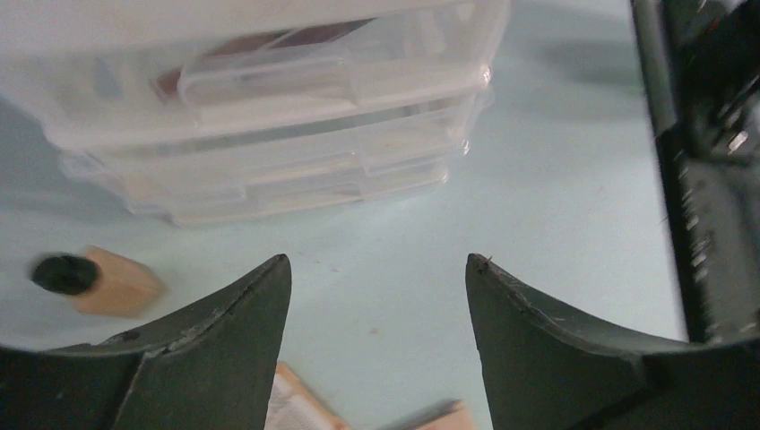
Query: Which side of the black cap near (x=64, y=273) is its near side to the gripper, left or right, as the camera sees it?
Result: right
Query: To drag the beige bottle near (x=112, y=287) toward the middle of the image, which side of it do you hold, left or right?
Result: right
